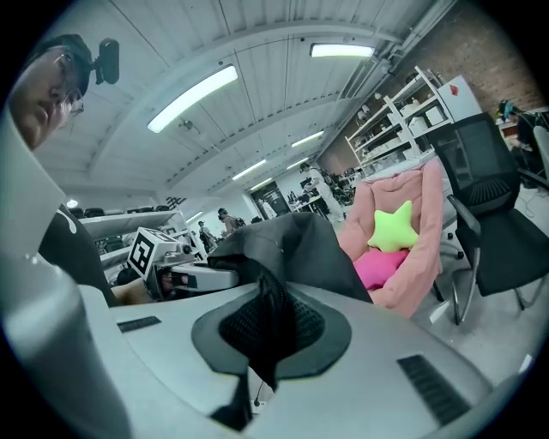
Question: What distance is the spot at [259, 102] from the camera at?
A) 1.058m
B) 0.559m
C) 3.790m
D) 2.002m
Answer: D

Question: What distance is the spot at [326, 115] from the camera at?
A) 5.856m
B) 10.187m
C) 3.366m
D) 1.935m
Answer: C

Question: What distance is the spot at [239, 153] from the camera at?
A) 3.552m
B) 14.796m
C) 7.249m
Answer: A

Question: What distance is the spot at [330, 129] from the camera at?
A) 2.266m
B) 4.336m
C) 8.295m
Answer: B

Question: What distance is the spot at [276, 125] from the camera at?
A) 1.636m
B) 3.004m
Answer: B

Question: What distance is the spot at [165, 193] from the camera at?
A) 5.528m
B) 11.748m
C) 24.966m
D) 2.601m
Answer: D

